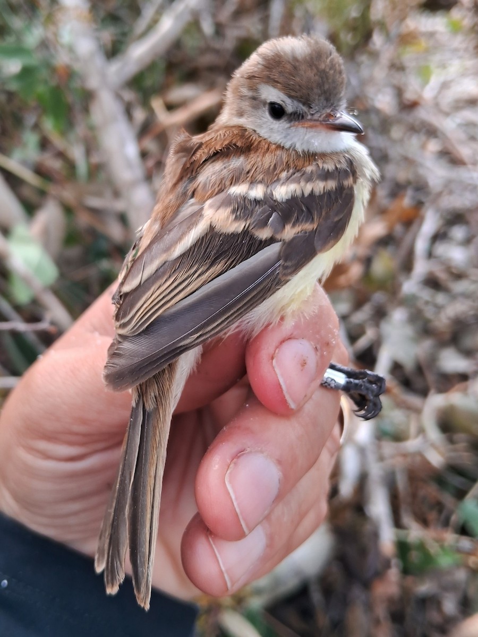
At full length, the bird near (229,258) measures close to 0.109 meters.
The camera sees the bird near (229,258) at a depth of 0.120 meters.
